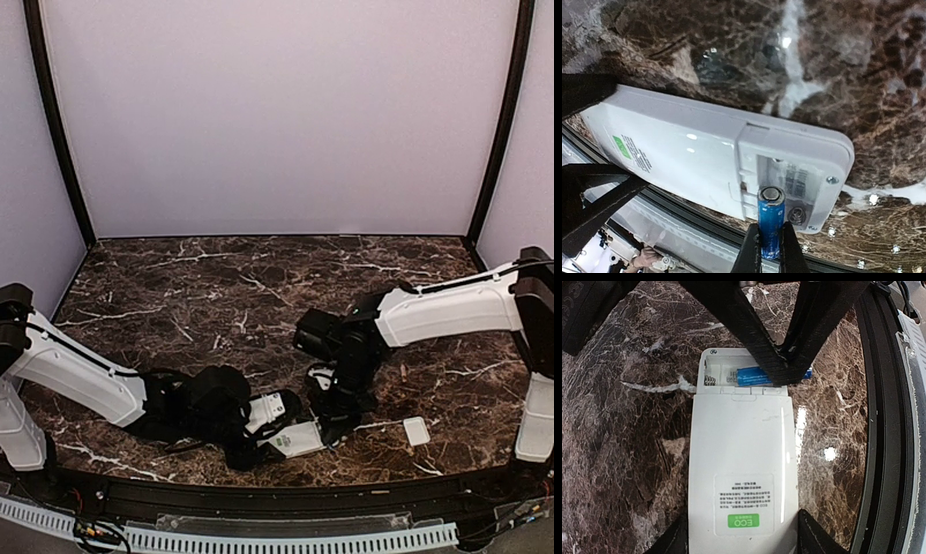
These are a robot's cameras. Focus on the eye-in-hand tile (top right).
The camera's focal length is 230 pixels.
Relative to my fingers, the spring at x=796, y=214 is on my right.
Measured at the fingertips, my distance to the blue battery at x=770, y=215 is 2 centimetres.
